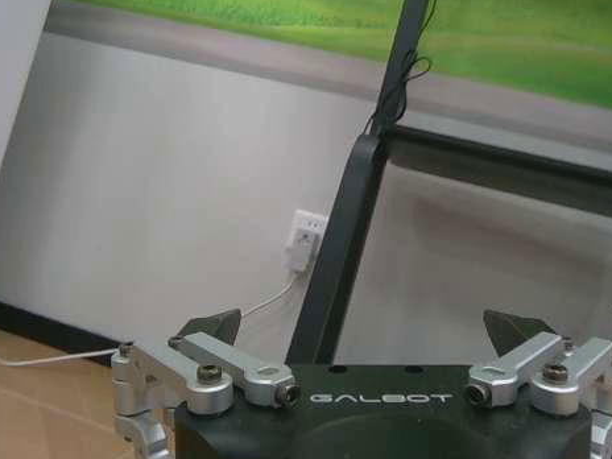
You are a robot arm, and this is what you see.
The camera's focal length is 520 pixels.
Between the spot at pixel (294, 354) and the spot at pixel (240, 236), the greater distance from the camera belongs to the spot at pixel (240, 236).
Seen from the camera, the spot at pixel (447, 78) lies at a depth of one hundred centimetres.
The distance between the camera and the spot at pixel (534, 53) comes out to ninety-six centimetres.
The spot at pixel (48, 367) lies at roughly one hundred five centimetres from the camera.
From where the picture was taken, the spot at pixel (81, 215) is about one hundred seventeen centimetres away.
